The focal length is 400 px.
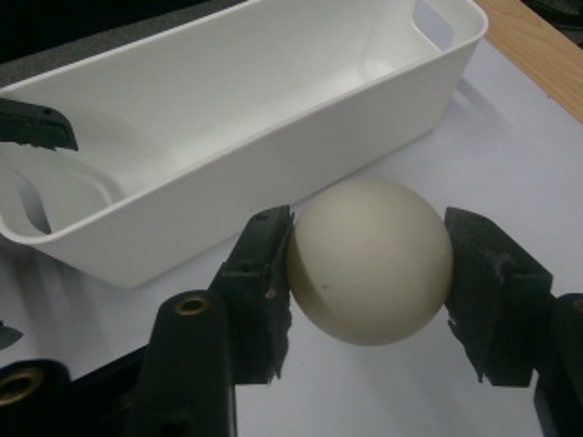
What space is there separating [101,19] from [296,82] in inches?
41.66

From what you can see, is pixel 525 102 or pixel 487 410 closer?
pixel 487 410

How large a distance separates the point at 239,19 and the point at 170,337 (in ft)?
0.75

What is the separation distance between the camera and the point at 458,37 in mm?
251

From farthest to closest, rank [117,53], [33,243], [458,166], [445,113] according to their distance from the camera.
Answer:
[445,113]
[458,166]
[117,53]
[33,243]

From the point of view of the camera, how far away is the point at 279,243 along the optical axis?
0.09m

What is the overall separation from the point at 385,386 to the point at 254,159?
0.493 ft

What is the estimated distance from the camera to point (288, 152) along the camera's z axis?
0.22 metres

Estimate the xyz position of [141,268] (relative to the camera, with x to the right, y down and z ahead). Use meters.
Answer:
(-0.087, 0.029, 0.239)

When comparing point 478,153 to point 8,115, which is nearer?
point 8,115

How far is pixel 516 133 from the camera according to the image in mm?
301

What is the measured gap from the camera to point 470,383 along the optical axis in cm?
22.5

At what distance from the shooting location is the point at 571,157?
289 mm

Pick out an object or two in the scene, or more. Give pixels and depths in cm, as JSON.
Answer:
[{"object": "ball", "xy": [370, 261], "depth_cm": 8.1}, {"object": "bin", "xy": [215, 117], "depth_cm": 30.0}]

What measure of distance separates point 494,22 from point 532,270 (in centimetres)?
42.0

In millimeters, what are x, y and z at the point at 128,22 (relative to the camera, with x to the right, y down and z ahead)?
(-460, -557, 1165)

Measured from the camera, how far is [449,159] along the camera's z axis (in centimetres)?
29.4

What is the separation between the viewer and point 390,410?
222 millimetres
